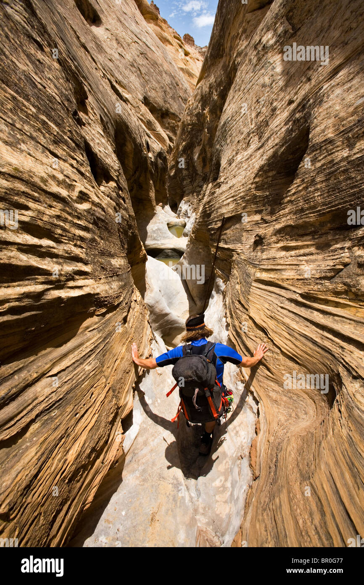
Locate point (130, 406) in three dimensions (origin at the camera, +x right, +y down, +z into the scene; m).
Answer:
(-0.84, 1.86, 3.65)

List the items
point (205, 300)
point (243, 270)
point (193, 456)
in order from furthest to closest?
1. point (205, 300)
2. point (243, 270)
3. point (193, 456)

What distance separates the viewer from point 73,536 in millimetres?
2750

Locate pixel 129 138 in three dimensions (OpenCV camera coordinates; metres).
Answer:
(-1.55, -4.53, 6.57)

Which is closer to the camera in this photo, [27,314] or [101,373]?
[27,314]

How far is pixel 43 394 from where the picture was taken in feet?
7.38

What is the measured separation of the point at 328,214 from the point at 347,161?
2.11 feet

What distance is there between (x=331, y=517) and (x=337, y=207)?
131 inches

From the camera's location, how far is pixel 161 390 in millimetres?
4398

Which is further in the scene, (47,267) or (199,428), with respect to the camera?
(199,428)

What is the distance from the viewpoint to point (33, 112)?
2.54 metres

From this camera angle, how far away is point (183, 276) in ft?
33.9

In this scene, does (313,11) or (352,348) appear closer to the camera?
(352,348)

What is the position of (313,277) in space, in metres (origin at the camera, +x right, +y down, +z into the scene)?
(1.87, -0.21, 3.16)

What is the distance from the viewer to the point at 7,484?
1.83 metres

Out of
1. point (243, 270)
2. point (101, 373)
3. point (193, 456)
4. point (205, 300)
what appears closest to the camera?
point (101, 373)

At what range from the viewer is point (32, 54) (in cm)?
274

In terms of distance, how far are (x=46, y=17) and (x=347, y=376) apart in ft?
19.7

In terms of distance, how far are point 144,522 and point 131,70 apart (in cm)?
1797

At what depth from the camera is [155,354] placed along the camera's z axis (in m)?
5.00

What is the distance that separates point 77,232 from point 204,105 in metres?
11.0

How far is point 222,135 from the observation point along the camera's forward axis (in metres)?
6.92
